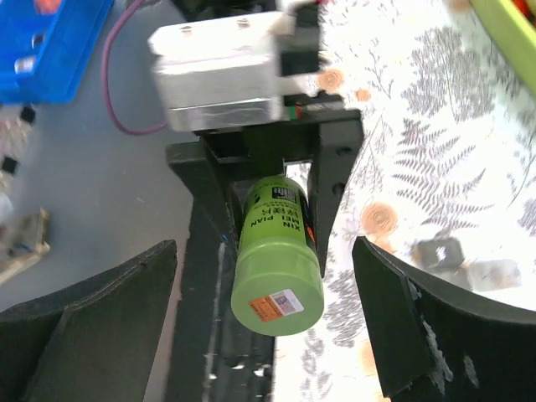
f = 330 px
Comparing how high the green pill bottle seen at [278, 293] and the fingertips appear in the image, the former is lower.
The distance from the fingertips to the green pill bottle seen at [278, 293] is 33 millimeters.
